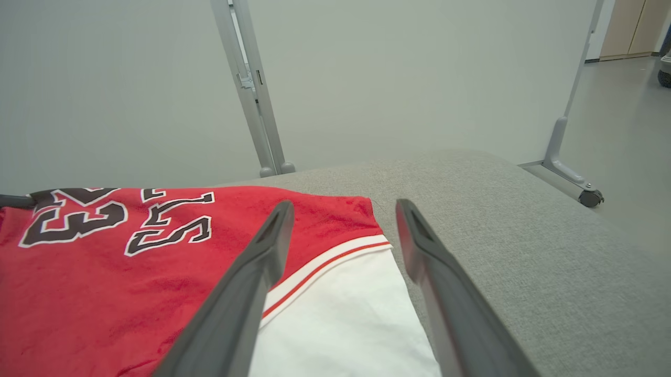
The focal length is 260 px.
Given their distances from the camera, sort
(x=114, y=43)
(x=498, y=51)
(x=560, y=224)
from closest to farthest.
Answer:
(x=560, y=224), (x=114, y=43), (x=498, y=51)

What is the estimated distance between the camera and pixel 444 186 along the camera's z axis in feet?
1.15

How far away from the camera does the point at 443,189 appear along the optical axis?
0.34m

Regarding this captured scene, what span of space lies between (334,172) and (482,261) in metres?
0.25

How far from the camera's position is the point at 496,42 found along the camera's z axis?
0.70 meters

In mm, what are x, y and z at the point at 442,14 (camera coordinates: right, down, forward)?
(277, -443, 648)

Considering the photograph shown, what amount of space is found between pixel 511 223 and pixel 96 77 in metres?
0.87

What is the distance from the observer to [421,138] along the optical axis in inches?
31.93

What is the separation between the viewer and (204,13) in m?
0.57

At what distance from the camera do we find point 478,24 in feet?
2.20

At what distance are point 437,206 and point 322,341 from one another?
0.20m

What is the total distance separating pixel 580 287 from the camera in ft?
0.67

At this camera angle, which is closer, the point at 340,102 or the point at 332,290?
the point at 332,290

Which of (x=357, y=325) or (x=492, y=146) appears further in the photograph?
(x=492, y=146)

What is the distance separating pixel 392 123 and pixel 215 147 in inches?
20.27

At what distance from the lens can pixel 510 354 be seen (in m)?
0.05

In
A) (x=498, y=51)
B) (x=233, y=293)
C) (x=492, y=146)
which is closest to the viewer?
(x=233, y=293)

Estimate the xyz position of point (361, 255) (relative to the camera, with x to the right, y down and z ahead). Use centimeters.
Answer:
(2.7, 6.7, 25.2)

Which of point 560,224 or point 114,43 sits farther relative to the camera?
point 114,43

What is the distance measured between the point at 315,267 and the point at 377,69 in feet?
2.00

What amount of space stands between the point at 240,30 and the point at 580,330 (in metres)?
0.76

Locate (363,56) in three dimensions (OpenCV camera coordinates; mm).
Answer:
(75, -343, 672)

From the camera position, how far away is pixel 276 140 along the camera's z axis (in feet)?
2.45
